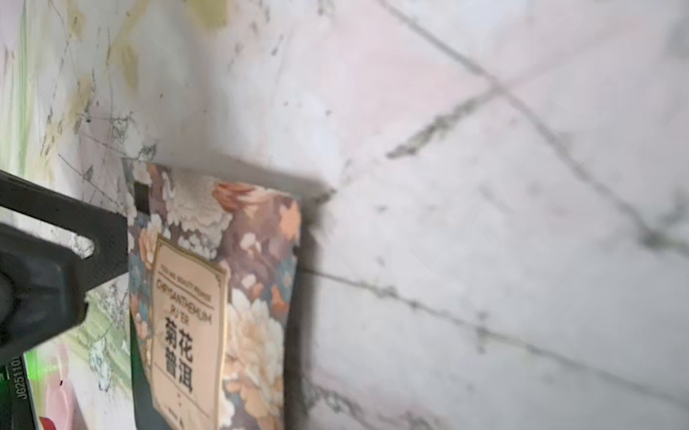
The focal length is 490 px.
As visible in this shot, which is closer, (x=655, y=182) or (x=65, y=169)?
(x=655, y=182)

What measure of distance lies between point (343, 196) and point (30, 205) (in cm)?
10.9

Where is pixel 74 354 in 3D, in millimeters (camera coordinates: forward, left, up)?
(205, 124, -61)

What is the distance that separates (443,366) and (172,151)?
0.295ft

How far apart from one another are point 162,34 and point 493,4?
0.10m

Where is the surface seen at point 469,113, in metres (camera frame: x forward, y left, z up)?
(0.073, -0.016, 0.013)

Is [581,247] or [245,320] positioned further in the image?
[245,320]

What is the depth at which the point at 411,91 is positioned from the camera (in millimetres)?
79

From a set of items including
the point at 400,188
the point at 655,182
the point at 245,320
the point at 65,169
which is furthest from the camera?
the point at 65,169

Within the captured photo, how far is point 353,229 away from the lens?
8.8cm

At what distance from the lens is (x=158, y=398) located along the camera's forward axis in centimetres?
13.4

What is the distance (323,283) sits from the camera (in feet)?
0.31

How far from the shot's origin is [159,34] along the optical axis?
13.5 centimetres

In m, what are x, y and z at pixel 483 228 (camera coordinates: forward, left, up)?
(0.073, -0.017, -0.002)

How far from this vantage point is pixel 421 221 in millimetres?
79

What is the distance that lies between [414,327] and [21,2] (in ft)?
1.01

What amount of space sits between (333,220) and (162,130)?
72 millimetres

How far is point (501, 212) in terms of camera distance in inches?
2.79

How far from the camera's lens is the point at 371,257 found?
8.5 centimetres

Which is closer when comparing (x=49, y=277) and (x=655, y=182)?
(x=655, y=182)

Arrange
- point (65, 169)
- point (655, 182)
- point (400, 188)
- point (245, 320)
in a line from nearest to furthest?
point (655, 182), point (400, 188), point (245, 320), point (65, 169)

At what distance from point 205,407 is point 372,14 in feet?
0.29

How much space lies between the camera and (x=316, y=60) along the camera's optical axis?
92mm
